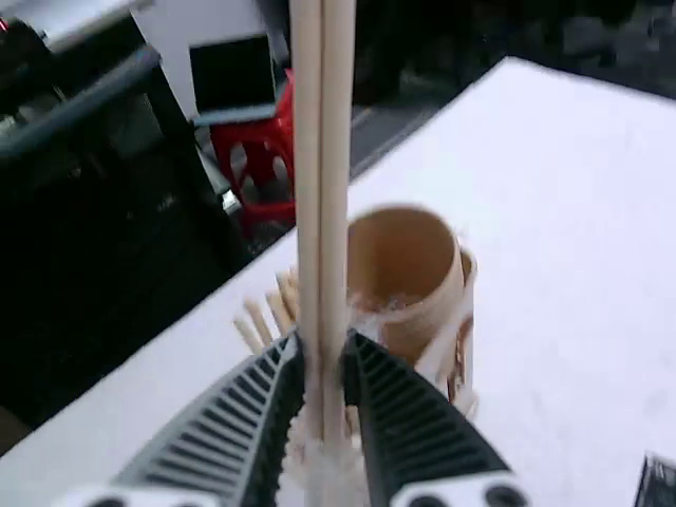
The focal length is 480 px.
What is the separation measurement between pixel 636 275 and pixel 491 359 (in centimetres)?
14.5

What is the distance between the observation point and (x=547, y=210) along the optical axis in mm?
461

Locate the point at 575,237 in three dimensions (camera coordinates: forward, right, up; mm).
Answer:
(437, 224, 10)

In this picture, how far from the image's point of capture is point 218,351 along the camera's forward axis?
0.444m

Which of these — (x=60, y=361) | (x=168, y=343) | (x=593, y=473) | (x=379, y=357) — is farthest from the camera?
(x=60, y=361)

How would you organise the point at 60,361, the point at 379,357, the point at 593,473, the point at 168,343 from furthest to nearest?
the point at 60,361 → the point at 168,343 → the point at 593,473 → the point at 379,357

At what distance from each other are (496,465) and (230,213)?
680 millimetres

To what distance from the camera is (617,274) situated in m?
0.407

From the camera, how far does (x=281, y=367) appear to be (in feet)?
0.383

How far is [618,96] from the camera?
53.5 cm

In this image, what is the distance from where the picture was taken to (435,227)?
0.290 meters

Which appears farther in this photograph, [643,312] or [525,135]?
[525,135]

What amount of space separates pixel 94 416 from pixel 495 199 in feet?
1.405

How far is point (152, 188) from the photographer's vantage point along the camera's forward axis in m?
0.609

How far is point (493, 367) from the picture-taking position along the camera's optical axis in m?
0.379

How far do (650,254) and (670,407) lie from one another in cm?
13.6

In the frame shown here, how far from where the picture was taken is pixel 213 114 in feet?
3.548

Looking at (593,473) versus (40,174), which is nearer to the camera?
(593,473)

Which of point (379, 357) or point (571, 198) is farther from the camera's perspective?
point (571, 198)

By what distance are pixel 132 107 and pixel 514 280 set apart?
42.5 cm

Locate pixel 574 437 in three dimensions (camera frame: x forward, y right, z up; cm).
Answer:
(33.6, 17.1, -13.2)

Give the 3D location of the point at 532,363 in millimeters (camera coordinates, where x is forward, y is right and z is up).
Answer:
(374, 159, -90)

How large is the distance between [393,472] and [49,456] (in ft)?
1.422
